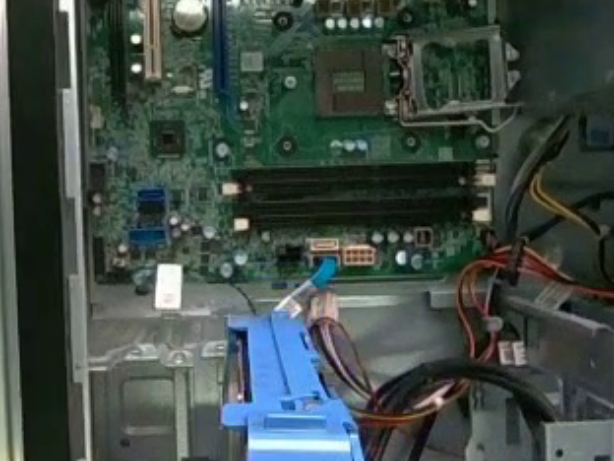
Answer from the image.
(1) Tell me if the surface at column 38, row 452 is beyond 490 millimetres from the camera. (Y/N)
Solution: N
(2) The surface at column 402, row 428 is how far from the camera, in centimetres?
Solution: Around 49.7 centimetres.
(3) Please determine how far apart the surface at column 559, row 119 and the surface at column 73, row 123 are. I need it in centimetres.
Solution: Straight line: 30.0 centimetres.
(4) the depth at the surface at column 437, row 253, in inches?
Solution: Roughly 19.0 inches.
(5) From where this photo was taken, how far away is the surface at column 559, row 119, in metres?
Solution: Depth: 0.481 metres.
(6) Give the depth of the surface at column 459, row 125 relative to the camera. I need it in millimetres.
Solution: Somewhere near 476 millimetres.
